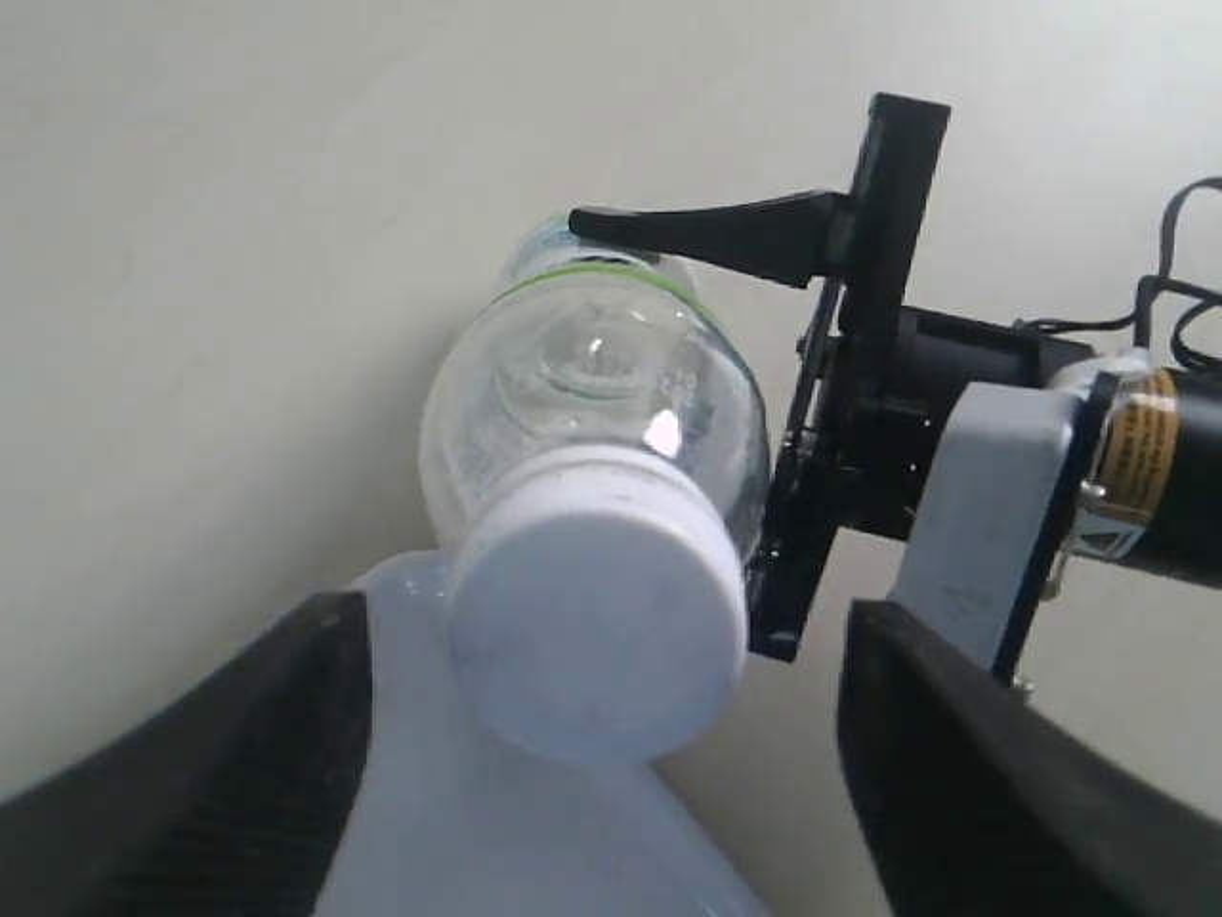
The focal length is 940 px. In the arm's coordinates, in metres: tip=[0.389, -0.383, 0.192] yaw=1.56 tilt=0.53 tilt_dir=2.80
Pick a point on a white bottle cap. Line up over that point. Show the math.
White bottle cap: at (602, 631)
Spot straight below the gripper: (620, 666)
Gap right in the image ~ -0.003 m
Gap up in the image ~ 0.005 m
Image right, in the arm's axes = (cos(yaw), sin(yaw)) = (cos(1.56), sin(1.56)) = (0.011, 1.000)
Image up, in the arm's axes = (-sin(yaw), cos(yaw)) = (-1.000, 0.011)
Move = gap right * image right + gap up * image up = -0.003 * (0.011, 1.000) + 0.005 * (-1.000, 0.011) = (-0.005, -0.003) m
Target = tip + move = (0.389, -0.383) + (-0.005, -0.003) = (0.384, -0.386) m
Distance to move = sqrt((-0.005)**2 + (-0.003)**2) = 0.006 m
Already lined up (within 0.02 m)? 0.006 < 0.02, so yes
